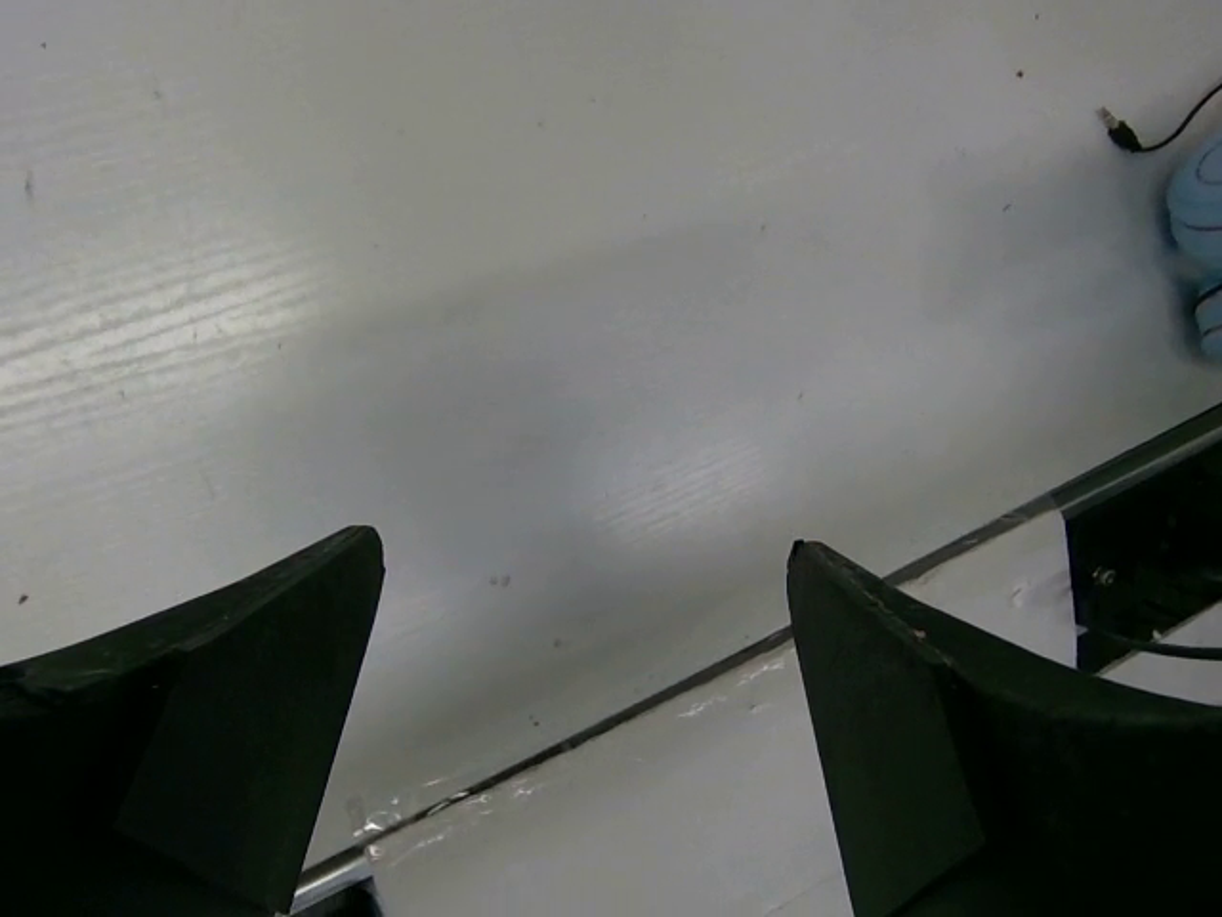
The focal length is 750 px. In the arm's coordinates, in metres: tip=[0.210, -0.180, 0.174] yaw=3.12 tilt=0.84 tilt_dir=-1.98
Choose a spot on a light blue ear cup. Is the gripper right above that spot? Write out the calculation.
Light blue ear cup: at (1190, 237)
Where the gripper would land: (438, 460)
Error right in the picture ≈ 0.411 m
Error up in the picture ≈ 0.113 m
Picture right, in the arm's axes = (cos(yaw), sin(yaw)) = (cos(3.12), sin(3.12)) = (-1.000, 0.022)
Picture up, in the arm's axes = (-sin(yaw), cos(yaw)) = (-0.022, -1.000)
Move = error right × picture right + error up × picture up = 0.411 × (-1.000, 0.022) + 0.113 × (-0.022, -1.000) = (-0.413, -0.104) m
New position = tip + move = (0.210, -0.180) + (-0.413, -0.104) = (-0.203, -0.284) m
Length of the move = √((-0.413)² + (-0.104)²) = 0.426 m
Lined up (within 0.02 m)? 0.426 ≥ 0.02, so no
